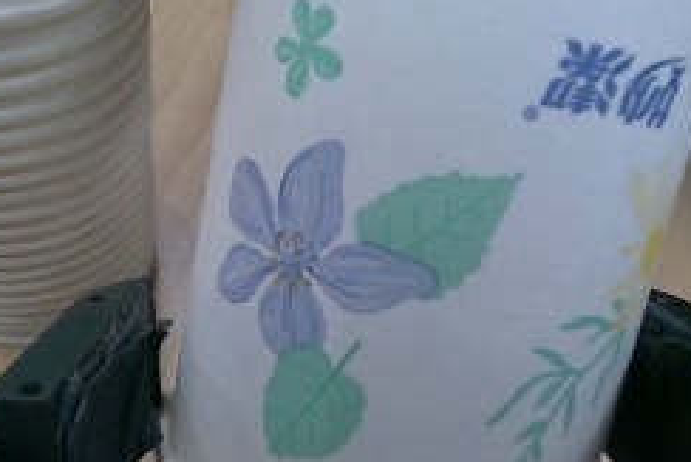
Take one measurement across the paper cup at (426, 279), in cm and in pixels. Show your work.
Actual size ≈ 5.2 cm
Edges: (199, 241), (637, 316)
Apparent size = √((637 - 199)² + (316 - 241)²) = 444 px
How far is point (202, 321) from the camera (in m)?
0.08
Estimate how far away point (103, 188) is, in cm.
14.4
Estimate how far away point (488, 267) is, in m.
0.06
